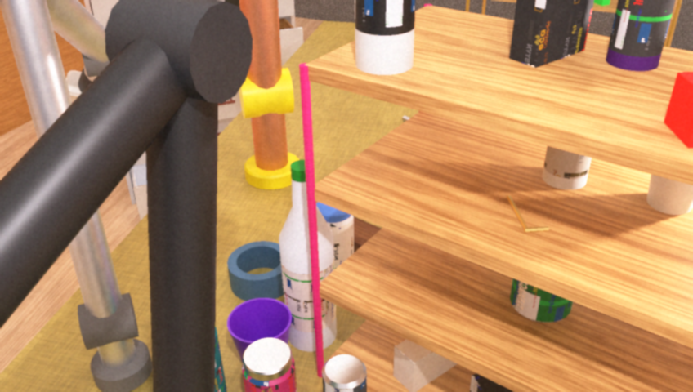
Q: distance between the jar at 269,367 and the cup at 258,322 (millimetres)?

157 millimetres

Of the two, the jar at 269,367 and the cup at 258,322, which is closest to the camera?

the jar

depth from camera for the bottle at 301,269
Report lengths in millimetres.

871 millimetres

